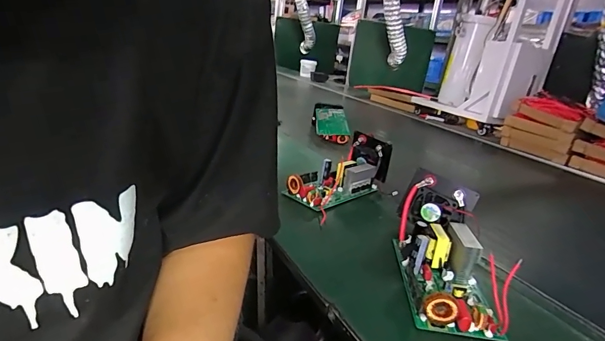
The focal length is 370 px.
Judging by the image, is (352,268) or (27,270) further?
(352,268)

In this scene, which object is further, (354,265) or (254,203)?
(354,265)

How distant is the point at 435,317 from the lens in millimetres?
395

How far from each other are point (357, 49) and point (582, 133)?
1.798 meters

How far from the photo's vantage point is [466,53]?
1.733m

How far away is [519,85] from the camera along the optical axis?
1481 mm

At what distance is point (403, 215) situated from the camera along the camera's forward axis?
587 millimetres

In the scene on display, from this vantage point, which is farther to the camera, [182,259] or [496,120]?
[496,120]

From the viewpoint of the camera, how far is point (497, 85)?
58.66 inches

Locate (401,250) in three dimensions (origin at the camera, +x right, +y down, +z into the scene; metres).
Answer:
(0.143, 0.115, 0.535)

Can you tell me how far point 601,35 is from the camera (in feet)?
5.451

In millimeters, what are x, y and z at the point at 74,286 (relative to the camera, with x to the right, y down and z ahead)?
(-110, 56, 176)

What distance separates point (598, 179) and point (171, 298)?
1.263m

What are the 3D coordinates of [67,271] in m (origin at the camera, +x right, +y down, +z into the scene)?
(-0.112, 0.048, 0.172)

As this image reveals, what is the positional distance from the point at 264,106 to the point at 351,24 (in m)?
2.694

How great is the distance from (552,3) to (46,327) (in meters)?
1.995

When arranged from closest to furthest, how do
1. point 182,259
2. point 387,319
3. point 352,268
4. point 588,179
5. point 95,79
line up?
point 95,79
point 182,259
point 387,319
point 352,268
point 588,179

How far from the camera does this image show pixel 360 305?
16.36 inches

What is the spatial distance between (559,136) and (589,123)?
0.091 metres

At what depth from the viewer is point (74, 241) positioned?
16.9cm

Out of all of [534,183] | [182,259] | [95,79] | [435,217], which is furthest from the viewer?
[534,183]

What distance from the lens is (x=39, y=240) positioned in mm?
160

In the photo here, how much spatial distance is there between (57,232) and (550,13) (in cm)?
198.4
